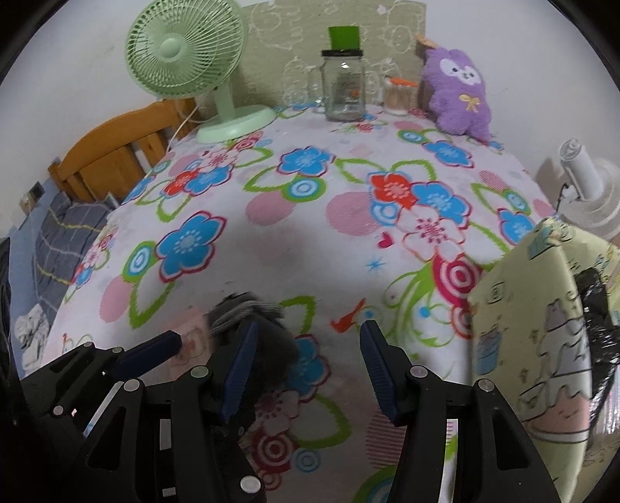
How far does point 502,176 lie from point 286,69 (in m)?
0.476

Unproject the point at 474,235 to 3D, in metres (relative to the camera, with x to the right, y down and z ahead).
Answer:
(0.162, -0.030, 0.190)

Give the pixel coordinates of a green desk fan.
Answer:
(194,70)

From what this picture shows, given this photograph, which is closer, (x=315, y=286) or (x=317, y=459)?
(x=317, y=459)

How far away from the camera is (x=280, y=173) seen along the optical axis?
27.7 cm

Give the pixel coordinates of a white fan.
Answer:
[589,190]

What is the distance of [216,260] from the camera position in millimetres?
205

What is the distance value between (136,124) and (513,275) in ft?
2.679

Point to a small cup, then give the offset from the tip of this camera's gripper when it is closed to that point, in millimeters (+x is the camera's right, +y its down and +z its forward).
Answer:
[399, 97], offset (176, -363, 224)

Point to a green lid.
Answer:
[344, 38]

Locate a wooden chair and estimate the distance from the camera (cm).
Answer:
(116,155), 54.6 cm

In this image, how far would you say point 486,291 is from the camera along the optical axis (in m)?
0.119

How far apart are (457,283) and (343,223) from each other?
11.3cm

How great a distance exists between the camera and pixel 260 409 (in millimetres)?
128

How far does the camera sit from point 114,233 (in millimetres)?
260

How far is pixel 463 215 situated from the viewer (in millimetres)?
206

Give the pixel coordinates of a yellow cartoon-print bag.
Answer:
(543, 348)

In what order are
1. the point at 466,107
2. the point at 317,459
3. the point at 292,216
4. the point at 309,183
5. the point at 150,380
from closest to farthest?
the point at 317,459, the point at 150,380, the point at 292,216, the point at 309,183, the point at 466,107

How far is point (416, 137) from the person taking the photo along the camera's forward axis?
0.319m

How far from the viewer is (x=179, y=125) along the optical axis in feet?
1.548

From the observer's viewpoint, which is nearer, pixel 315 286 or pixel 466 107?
pixel 315 286

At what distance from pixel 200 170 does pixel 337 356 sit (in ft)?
1.070

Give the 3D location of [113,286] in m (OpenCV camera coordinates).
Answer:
(-0.220, 0.023, 0.203)
